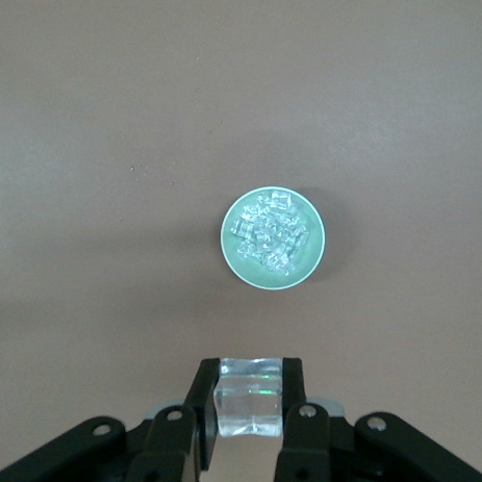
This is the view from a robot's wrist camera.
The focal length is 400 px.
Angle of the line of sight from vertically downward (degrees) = 13
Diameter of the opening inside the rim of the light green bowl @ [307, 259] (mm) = 126
